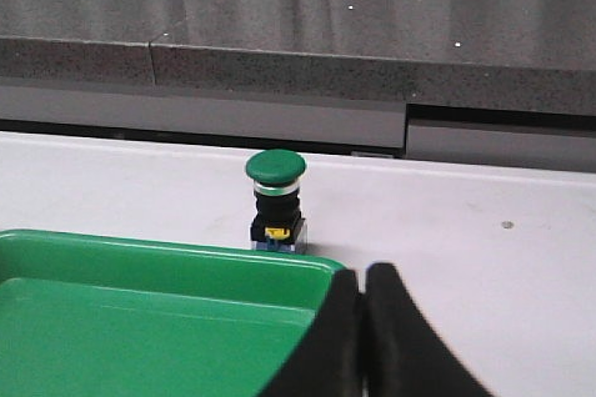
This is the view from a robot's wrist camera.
**Question:** Please give the horizontal and the vertical move that line up the jaws with the green tray @ (110, 347).
(A) right by 0.145 m, down by 0.159 m (B) right by 0.145 m, up by 0.159 m (C) left by 0.145 m, up by 0.159 m (D) left by 0.145 m, down by 0.159 m
**Answer:** (D)

**Question:** Which direction, left or right, aligns the end effector with the green button @ (275, 166)?
(A) right (B) left
**Answer:** (B)

**Question:** Estimate the camera's range to the green tray @ (110, 347).
(A) 0.856 m (B) 0.548 m (C) 0.351 m (D) 1.338 m
**Answer:** (C)

**Question:** How far to go forward till I'm level with the green button @ (275, 166)?
(A) 0.149 m (B) 0.260 m
**Answer:** (B)

